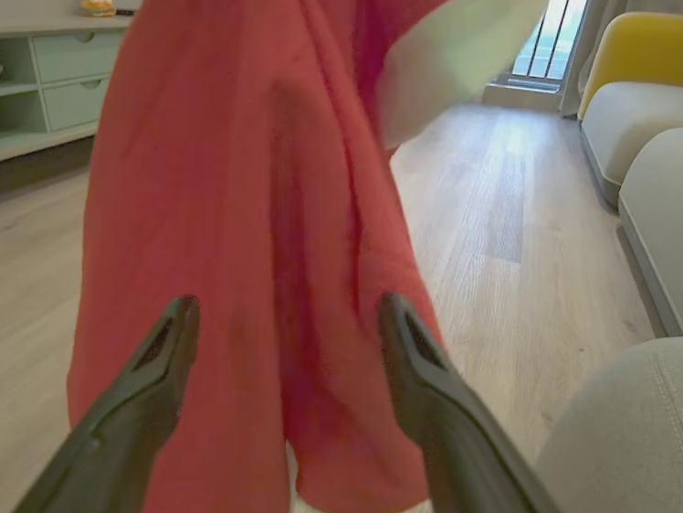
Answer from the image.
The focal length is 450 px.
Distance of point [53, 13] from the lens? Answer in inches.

approximately 64.2 in

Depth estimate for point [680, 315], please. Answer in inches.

approximately 36.8 in

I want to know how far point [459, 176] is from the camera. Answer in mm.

approximately 1959 mm

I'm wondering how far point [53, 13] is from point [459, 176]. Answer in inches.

approximately 70.1 in

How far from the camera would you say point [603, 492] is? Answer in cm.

approximately 39.6 cm

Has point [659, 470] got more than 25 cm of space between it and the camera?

yes

